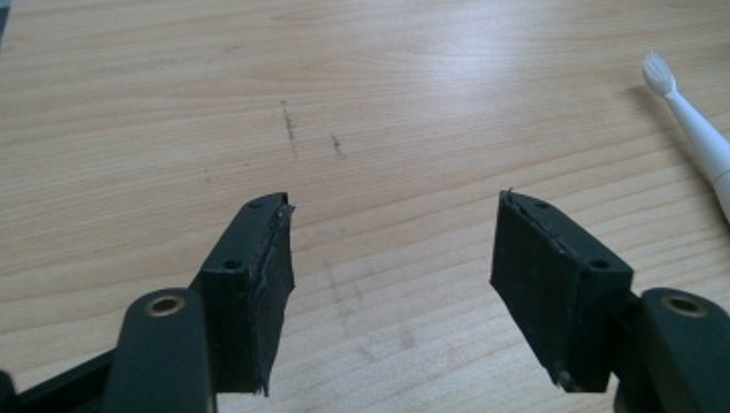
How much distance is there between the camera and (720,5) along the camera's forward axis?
1.042 feet

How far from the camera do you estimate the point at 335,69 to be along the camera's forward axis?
0.830 ft

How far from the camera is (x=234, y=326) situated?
7.2 centimetres

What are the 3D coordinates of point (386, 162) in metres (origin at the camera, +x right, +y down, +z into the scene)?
(0.010, -0.021, 0.214)

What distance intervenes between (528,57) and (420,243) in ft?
0.503

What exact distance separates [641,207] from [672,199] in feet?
0.056

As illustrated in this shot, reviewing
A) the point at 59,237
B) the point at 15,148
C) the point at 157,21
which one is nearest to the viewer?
the point at 59,237

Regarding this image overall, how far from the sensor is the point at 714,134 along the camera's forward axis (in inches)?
8.39

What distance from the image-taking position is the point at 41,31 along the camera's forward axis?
26.1cm

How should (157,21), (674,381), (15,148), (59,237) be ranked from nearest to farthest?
(674,381) < (59,237) < (15,148) < (157,21)

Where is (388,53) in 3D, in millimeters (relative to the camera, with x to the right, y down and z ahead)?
(14, -92, 264)

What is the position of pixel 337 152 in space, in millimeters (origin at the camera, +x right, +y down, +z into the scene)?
(-14, -26, 216)

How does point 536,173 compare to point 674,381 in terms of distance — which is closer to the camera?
point 674,381

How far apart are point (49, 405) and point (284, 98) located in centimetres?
19.7

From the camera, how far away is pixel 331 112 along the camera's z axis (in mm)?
232

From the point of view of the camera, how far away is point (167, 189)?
197 millimetres

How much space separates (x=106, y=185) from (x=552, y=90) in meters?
0.239

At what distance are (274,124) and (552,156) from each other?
14.1cm

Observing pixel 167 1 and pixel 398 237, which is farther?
pixel 167 1

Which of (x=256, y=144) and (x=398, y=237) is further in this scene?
(x=256, y=144)

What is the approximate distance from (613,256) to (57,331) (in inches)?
7.07

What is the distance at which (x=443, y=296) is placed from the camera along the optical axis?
17.5 cm

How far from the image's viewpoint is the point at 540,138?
0.229m
